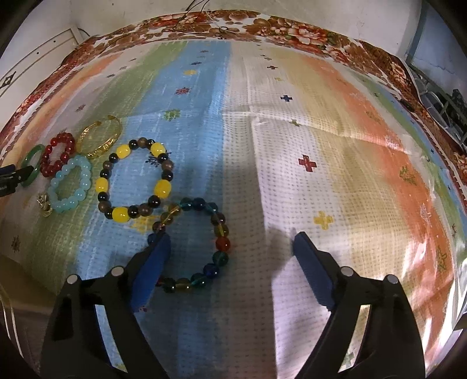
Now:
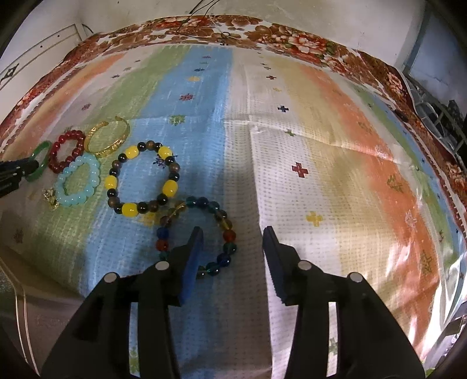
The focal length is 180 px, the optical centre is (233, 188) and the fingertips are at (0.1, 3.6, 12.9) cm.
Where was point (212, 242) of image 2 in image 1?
[211, 249]
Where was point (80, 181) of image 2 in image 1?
[72, 185]
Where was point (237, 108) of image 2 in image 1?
[236, 99]
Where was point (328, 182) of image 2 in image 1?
[338, 176]
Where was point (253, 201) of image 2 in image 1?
[257, 200]
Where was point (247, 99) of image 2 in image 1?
[247, 90]
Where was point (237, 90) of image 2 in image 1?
[236, 81]
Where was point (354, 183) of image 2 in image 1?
[366, 177]
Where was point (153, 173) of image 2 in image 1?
[144, 173]
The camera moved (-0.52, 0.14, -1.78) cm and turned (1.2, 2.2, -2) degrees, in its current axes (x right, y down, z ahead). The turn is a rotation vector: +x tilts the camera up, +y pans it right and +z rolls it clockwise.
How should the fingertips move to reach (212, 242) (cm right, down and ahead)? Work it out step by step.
Match in image 1: (211, 249)
Lens distortion: small
Corrected for the turn = (211, 249) rotated by (-1.2, -2.2, 2) degrees = (202, 253)
Disparity in y = 253 - 242 = 11 px
Pixels from centre = 253 - 188 = 65 px
Depth = (focal length × move down - pixels from centre × move ahead) / disparity = (180 × 0.14 - 65 × (-1.78)) / 11 = (25.2 - (-115.7)) / 11 = 140.9 / 11 = 12.8 cm
Right of the camera ≈ -1.6 cm
Down from the camera ≈ 4.0 cm
From the fingertips = (right, down, depth) - fingertips = (-1.6, 4.0, 12.8) - (0.1, 3.6, 12.9) = (-1.7, 0.4, -0.1) cm
Between the fingers? yes
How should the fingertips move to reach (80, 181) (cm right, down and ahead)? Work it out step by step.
Match in image 1: (72, 185)
Lens distortion: too large to triangulate
Depth ≈ 13.9 cm
Right of the camera ≈ -16.4 cm
Down from the camera ≈ -0.8 cm
From the fingertips = (right, down, depth) - fingertips = (-16.4, -0.8, 13.9) - (0.1, 3.6, 12.9) = (-16.5, -4.4, 1.0) cm
Between the fingers? no
